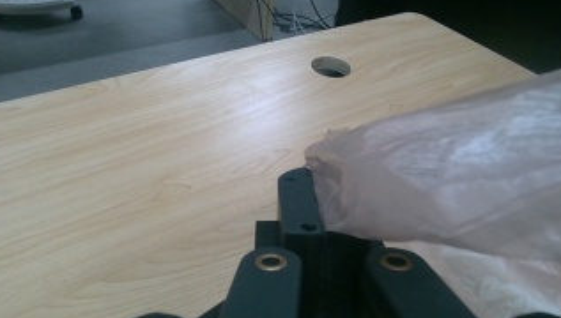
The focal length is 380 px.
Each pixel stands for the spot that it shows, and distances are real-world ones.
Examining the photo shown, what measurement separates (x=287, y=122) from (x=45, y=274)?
0.24 metres

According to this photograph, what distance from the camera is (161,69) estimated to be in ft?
1.43

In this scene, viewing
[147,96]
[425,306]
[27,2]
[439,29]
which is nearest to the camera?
[425,306]

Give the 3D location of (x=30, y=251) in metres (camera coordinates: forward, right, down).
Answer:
(0.252, -0.171, 0.063)

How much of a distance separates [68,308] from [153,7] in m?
1.98

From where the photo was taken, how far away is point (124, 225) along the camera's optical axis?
276mm

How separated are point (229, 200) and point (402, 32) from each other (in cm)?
41.0

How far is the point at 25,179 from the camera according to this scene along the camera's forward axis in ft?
0.98

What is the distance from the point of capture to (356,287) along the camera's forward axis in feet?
0.26

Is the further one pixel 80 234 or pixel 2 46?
pixel 2 46

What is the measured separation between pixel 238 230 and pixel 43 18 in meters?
1.91

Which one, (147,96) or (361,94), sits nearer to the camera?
(147,96)

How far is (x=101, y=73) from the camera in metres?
1.46

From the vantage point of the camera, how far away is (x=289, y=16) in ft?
6.41

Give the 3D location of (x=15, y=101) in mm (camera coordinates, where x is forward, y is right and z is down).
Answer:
(366, -259, -56)

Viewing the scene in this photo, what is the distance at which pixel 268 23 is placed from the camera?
1753 millimetres

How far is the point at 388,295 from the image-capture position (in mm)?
63
